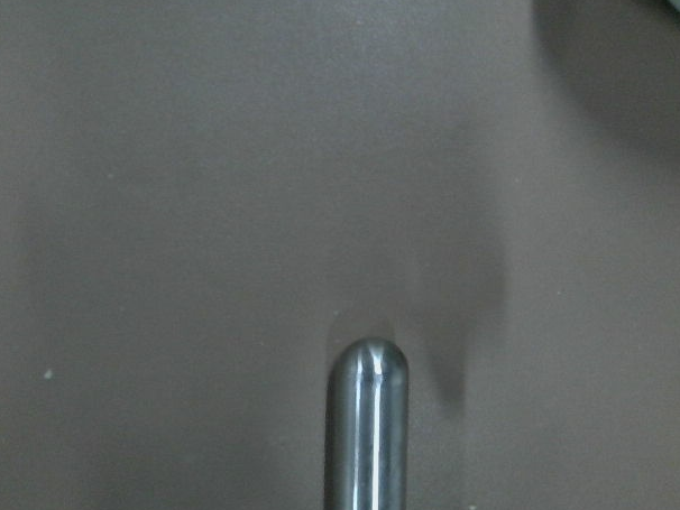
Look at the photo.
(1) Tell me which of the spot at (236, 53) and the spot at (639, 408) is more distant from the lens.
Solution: spot at (639, 408)
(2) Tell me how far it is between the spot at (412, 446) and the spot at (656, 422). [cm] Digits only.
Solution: 9.6
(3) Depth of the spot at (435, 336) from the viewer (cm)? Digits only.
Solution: 18.8
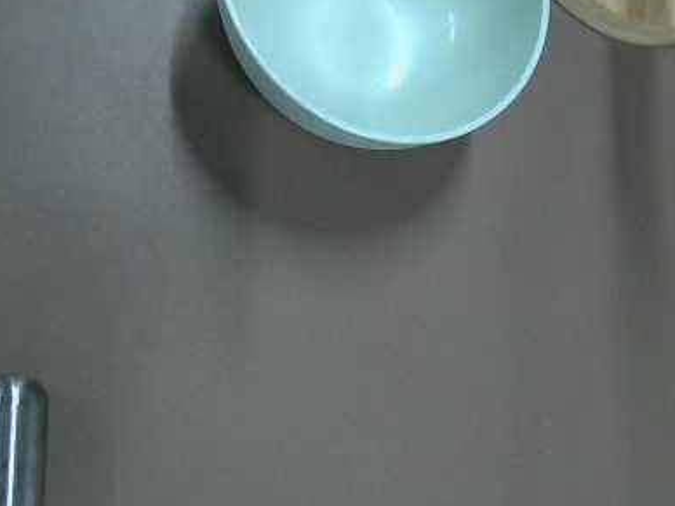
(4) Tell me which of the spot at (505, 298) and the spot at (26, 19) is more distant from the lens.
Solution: spot at (505, 298)
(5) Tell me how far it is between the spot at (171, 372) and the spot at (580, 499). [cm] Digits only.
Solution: 19.1
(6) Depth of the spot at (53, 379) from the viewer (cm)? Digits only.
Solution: 29.3
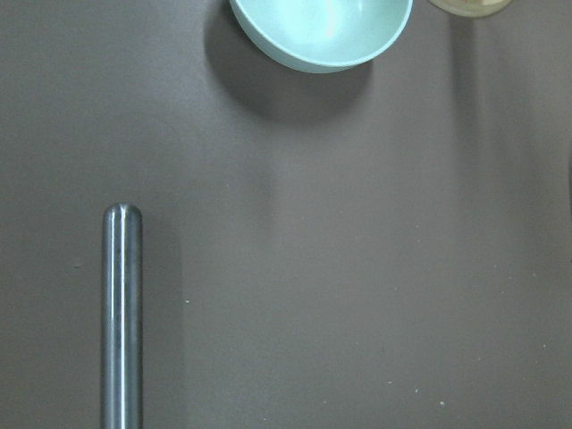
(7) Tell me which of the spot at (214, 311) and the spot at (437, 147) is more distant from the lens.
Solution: spot at (437, 147)
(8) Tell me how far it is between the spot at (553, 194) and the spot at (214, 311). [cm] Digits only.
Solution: 32.1
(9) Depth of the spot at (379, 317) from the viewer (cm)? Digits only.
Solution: 32.4
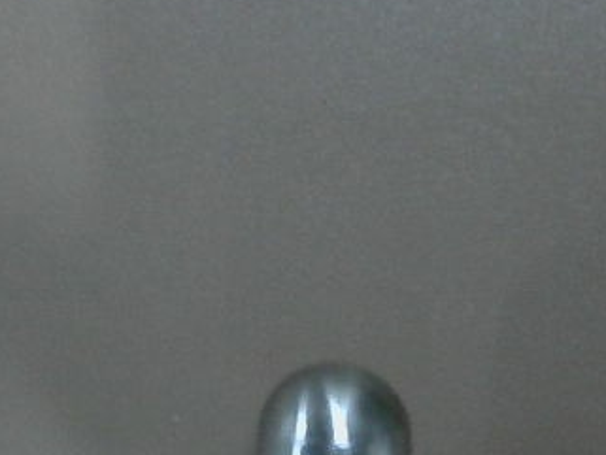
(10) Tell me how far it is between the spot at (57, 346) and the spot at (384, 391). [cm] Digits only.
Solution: 6.9
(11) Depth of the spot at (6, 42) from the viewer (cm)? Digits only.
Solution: 18.0
